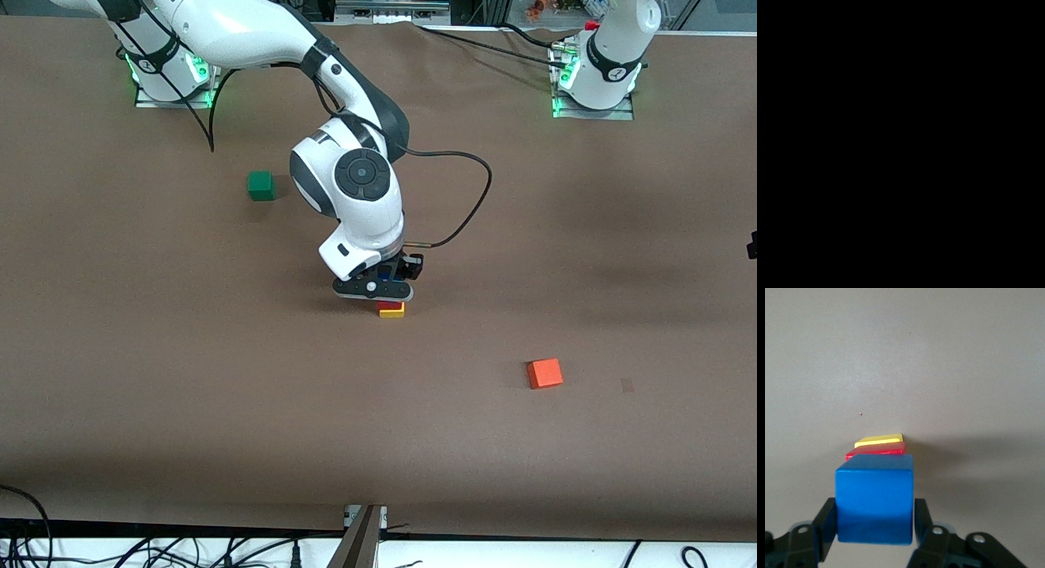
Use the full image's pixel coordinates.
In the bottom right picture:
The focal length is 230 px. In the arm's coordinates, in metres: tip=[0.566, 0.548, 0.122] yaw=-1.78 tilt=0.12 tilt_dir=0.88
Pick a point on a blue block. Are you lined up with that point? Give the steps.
Blue block: pixel (874, 504)
Spot straight below the gripper: (878, 510)
Offset right in the image ≈ 0.002 m
Offset up in the image ≈ 0.014 m
Image right, in the arm's axes = (cos(yaw), sin(yaw)) = (cos(-1.78), sin(-1.78)) = (-0.208, -0.978)
Image up, in the arm's axes = (-sin(yaw), cos(yaw)) = (0.978, -0.208)
Move = offset right × image right + offset up × image up = 0.002 × (-0.208, -0.978) + 0.014 × (0.978, -0.208) = (0.013, -0.005) m
New position = tip + move = (0.566, 0.548) + (0.013, -0.005) = (0.579, 0.543) m
Distance to move = √(0.013² + (-0.005)²) = 0.014 m
Lined up (within 0.02 m)? 0.014 < 0.02, so yes
